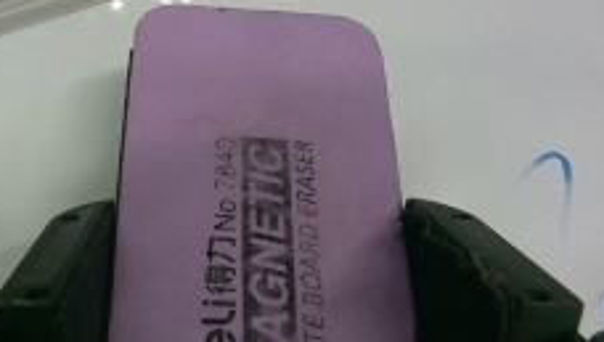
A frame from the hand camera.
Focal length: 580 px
**Question:** Estimate how far from the lens the point at (75, 67) is.
**Answer:** Roughly 14.0 cm.

**Question:** What's the depth of the point at (117, 46) in this frame?
**Answer:** Roughly 14.6 cm.

**Question:** Q: distance between the point at (192, 64) and the point at (547, 51)?
**Answer:** Roughly 11.5 cm.

